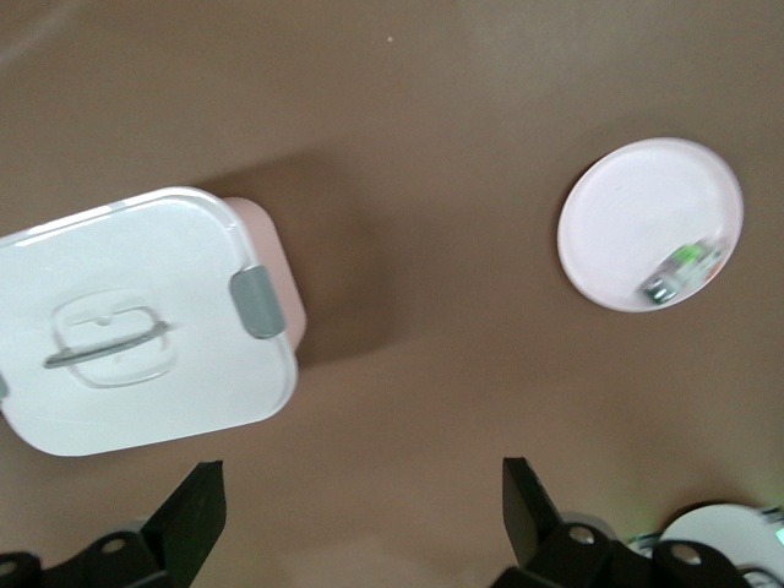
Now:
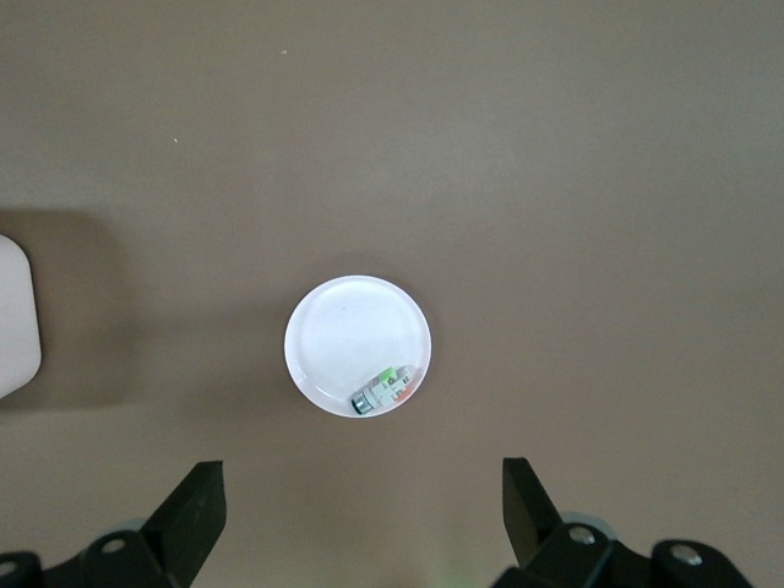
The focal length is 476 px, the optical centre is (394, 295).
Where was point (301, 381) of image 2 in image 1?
[580, 282]
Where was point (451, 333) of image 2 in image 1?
[759, 187]
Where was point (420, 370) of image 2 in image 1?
[726, 239]
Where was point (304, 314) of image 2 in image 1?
[573, 206]
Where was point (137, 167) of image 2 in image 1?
[354, 84]
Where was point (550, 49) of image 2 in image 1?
out of view
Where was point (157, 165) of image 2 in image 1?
[375, 77]
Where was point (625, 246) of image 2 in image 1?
out of view
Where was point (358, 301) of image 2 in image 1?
[635, 176]
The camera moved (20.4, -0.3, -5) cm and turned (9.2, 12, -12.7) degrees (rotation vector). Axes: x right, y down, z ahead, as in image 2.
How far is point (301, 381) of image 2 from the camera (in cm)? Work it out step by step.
Match in image 1: (580, 282)
Lens distortion: small
Without the rotation = (580, 282) rotated by (-9.2, -12, 12.7) degrees = (465, 386)
Disparity in x = 465 − 301 = 164 px
Pixels from centre = 465 − 394 = 71 px
Depth = (focal length × move right − pixels from centre × move ahead) / disparity = (476 × 20.4 − 71 × (-5)) / 164 = (9710.4 − (-355)) / 164 = 10065.4 / 164 = 61.4 cm
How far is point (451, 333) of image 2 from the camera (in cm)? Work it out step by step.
Match in image 1: (759, 187)
Lens distortion: small
Without the rotation = (759, 187) rotated by (-9.2, -12, 12.7) degrees = (623, 334)
Disparity in x = 623 − 451 = 172 px
Pixels from centre = 623 − 394 = 229 px
Depth = (focal length × move right − pixels from centre × move ahead) / disparity = (476 × 20.4 − 229 × (-5)) / 172 = (9710.4 − (-1145)) / 172 = 10855.4 / 172 = 63.1 cm
